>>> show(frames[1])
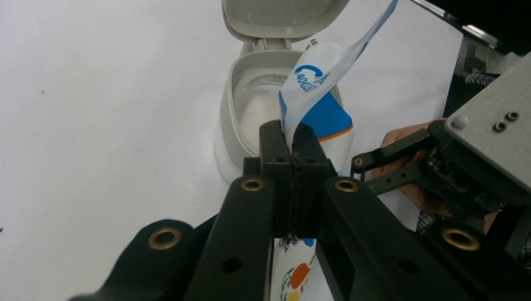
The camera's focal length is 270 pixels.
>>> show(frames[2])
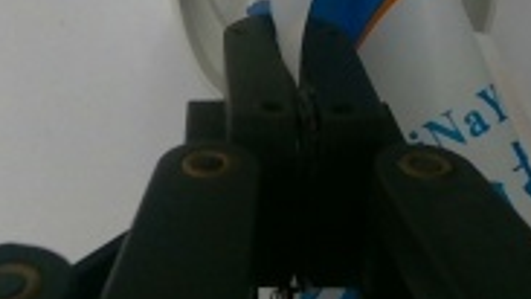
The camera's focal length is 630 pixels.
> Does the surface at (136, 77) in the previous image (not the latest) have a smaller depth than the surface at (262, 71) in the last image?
Nope.
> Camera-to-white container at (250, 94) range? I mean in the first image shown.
204 mm.
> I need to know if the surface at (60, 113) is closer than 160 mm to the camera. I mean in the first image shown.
Nope.
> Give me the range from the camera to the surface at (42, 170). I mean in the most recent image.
257 mm.
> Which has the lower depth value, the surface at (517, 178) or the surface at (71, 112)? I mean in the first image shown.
The surface at (517, 178).
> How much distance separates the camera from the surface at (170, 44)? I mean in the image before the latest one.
277 mm.
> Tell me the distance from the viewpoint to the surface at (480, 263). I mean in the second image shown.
63 mm.
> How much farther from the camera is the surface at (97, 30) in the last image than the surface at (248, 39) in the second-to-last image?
62 mm.
